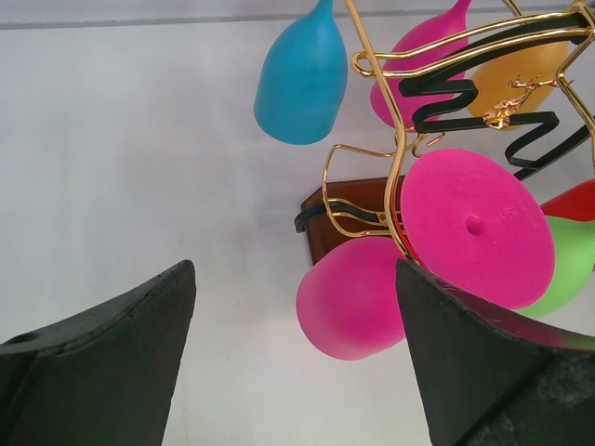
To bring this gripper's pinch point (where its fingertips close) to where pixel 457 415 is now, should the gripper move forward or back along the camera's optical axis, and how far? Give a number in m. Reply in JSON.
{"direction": "back", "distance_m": 0.057}

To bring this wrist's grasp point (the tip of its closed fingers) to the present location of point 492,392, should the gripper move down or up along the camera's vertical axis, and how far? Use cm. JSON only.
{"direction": "down", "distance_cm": 1.7}

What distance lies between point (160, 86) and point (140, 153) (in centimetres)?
12.0

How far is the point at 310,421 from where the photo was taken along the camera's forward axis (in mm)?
356

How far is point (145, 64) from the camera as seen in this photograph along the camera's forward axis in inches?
21.05

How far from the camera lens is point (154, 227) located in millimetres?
424

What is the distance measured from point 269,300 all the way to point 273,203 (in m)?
0.124

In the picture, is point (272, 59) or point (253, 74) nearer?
point (272, 59)

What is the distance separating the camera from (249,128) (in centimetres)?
50.4

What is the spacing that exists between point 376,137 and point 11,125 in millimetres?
487

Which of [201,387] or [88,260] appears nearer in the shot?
[201,387]

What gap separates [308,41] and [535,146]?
454 mm

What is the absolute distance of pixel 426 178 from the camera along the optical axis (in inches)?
6.23

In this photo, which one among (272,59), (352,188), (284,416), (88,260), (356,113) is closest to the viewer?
(272,59)

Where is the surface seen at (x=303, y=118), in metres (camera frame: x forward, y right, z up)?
(0.302, 0.003, 0.088)

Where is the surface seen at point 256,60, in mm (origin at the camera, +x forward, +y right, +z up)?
(565, -69, 255)

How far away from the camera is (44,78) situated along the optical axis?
50.1 centimetres

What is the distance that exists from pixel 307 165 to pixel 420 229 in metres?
0.352

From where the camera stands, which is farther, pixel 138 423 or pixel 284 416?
pixel 284 416

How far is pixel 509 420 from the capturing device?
0.236 ft

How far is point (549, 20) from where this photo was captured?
0.672ft

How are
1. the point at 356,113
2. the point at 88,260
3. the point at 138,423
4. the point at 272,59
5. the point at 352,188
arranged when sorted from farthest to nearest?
the point at 356,113
the point at 352,188
the point at 88,260
the point at 272,59
the point at 138,423

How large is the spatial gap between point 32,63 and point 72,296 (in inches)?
14.23

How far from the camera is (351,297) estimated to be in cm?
21.8

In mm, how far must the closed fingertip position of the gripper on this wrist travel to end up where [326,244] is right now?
276

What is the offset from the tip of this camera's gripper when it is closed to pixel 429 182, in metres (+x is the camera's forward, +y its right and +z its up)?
(0.009, 0.059, 0.037)

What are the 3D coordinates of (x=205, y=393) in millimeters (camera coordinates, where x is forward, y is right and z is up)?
(355, -93, -168)
